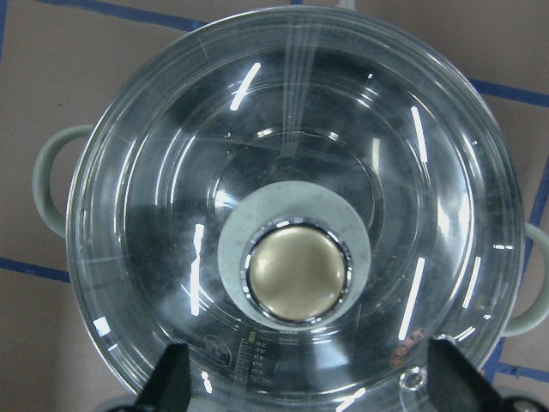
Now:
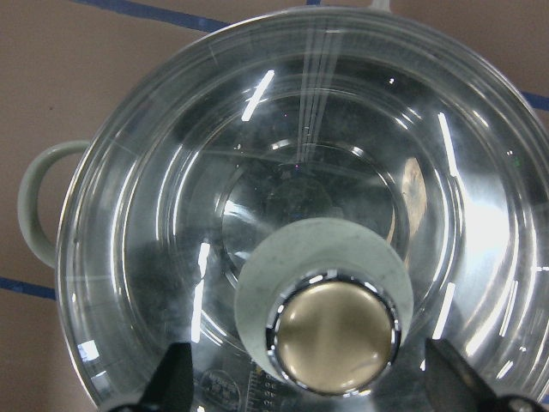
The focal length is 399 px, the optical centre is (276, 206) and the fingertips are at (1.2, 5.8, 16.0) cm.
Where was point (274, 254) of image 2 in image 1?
[250, 212]
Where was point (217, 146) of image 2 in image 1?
[209, 134]
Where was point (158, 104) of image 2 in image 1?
[153, 91]
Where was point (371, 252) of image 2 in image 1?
[333, 209]
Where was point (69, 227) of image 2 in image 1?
[77, 198]
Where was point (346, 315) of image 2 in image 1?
[307, 254]
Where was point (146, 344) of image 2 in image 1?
[152, 318]
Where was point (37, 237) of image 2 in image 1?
[49, 211]
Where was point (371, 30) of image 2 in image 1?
[342, 26]
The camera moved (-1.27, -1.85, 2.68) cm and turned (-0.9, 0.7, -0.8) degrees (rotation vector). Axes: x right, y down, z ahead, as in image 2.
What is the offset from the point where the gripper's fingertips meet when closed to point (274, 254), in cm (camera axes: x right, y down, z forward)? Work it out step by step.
In image 1: (250, 212)
Lens distortion: small
Corrected for the turn = (250, 212) rotated by (0.9, -0.7, 0.8) degrees = (245, 205)
Shift in y = 205 - 254 = -49 px
Pixels from centre = 205 - 206 = -1 px
Depth = (focal length · move down - pixels from centre · move ahead) / shift = (399 · (-1.85) - (-1) · 2.68) / (-49) = (-738.15 - (-2.68)) / (-49) = -735.47 / (-49) = 15.0 cm
Right of the camera = (x - centre x) · depth / focal length = (274 - 276) · 15.0 / 399 = -0.1 cm
Down from the camera = (y - centre y) · depth / focal length = (254 - 206) · 15.0 / 399 = 1.8 cm
Offset = (right, down, depth) - fingertips = (-0.1, 1.8, 15.0) - (1.2, 5.8, 16.0) = (-1.3, -4.0, -1.0) cm
Between the fingers? no
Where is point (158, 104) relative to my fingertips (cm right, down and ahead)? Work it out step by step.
In image 1: (153, 91)
Lens distortion: small
Corrected for the turn = (153, 91) rotated by (0.9, -0.7, 0.8) degrees = (149, 82)
Shift in y = 82 - 104 = -22 px
Pixels from centre = 82 - 206 = -124 px
Depth = (focal length · move down - pixels from centre · move ahead) / shift = (399 · (-1.85) - (-124) · 2.68) / (-22) = (-738.15 - (-332.32)) / (-22) = -405.83 / (-22) = 18.4 cm
Right of the camera = (x - centre x) · depth / focal length = (158 - 276) · 18.4 / 399 = -5.4 cm
Down from the camera = (y - centre y) · depth / focal length = (104 - 206) · 18.4 / 399 = -4.7 cm
Offset = (right, down, depth) - fingertips = (-5.4, -4.7, 18.4) - (1.2, 5.8, 16.0) = (-6.6, -10.5, 2.4) cm
Between the fingers? no
